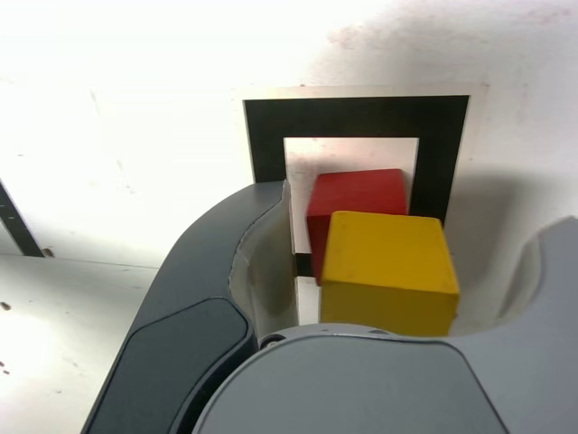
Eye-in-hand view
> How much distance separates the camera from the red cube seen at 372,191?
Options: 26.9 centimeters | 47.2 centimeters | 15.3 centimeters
15.3 centimeters
